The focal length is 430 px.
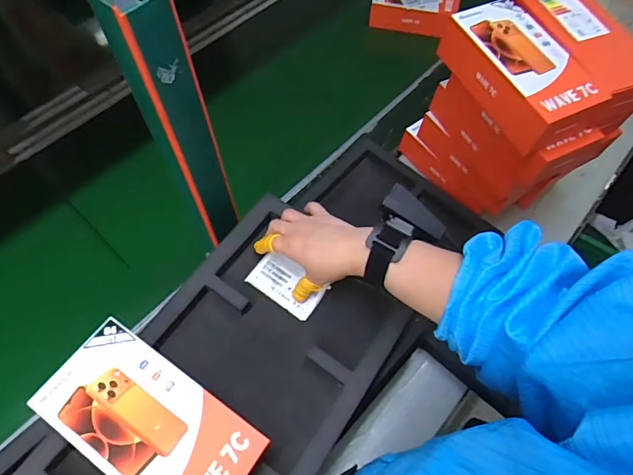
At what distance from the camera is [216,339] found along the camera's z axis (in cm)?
48.1

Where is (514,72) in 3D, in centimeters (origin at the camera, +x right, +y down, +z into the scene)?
(21.2, -17.6, 46.2)

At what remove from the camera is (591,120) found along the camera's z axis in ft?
1.595

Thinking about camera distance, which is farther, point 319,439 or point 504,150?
point 504,150

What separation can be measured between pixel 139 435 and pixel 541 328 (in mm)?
318

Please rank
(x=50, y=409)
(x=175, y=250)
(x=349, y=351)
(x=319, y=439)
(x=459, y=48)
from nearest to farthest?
(x=50, y=409), (x=319, y=439), (x=349, y=351), (x=459, y=48), (x=175, y=250)

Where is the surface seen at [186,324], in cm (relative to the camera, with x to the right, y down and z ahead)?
(-14.4, 9.7, 48.1)

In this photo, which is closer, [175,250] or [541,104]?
[541,104]

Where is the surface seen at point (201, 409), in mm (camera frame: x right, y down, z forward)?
(-96, 144, 363)

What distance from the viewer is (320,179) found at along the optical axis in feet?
2.376

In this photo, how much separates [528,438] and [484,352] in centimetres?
13.1

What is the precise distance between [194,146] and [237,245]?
0.128 metres

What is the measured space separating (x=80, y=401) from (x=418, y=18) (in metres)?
0.894

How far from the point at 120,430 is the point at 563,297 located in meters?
0.355

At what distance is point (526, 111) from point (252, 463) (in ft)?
1.395

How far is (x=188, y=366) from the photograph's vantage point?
1.547 ft

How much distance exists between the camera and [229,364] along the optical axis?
1.559ft

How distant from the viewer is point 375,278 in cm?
39.9

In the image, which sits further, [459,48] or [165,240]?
[165,240]

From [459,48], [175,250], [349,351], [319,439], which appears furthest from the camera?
[175,250]

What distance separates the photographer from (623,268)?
293 millimetres

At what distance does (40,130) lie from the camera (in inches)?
31.33

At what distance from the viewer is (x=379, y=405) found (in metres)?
0.576
